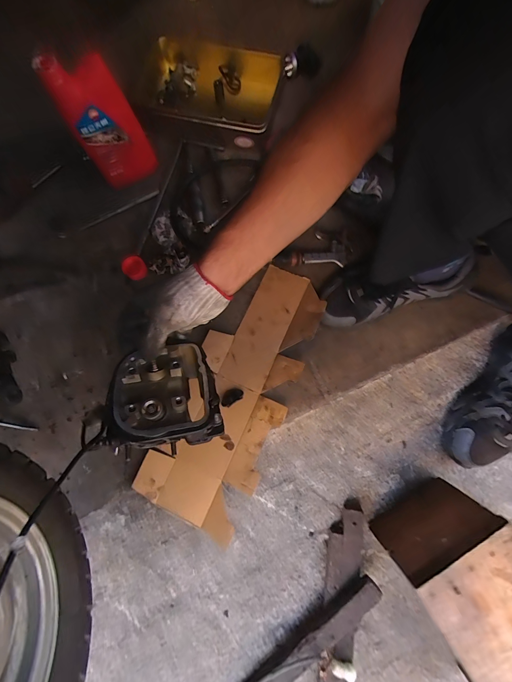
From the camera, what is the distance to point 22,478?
0.396 metres

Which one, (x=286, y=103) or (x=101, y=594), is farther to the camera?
(x=286, y=103)

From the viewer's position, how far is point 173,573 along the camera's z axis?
515 mm

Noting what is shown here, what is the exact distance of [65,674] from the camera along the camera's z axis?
35.0 centimetres

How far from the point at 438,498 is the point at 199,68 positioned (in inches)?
43.88

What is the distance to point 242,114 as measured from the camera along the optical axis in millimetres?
819

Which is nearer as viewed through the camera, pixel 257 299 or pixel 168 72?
pixel 257 299

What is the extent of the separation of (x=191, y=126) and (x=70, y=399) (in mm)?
665

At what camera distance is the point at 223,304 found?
346 mm

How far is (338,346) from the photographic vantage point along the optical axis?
1.873ft

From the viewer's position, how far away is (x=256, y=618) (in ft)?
1.677

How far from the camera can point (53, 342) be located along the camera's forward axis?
0.588 m

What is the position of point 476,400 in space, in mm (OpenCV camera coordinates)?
(397, 108, 521)

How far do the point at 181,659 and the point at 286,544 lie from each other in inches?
10.22

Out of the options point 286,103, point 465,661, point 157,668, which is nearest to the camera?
point 465,661

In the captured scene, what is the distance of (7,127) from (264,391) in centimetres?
73.9

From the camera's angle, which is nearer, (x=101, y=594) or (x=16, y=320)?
(x=101, y=594)

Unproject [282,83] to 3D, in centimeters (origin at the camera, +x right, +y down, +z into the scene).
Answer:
(6.4, -63.1, 71.0)

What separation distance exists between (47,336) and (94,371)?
0.126 meters

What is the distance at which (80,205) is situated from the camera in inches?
26.78

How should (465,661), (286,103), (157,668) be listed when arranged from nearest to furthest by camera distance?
(465,661) < (157,668) < (286,103)

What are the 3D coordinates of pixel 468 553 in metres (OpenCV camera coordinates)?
(0.280, 0.280, 0.382)

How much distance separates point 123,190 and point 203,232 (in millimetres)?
231
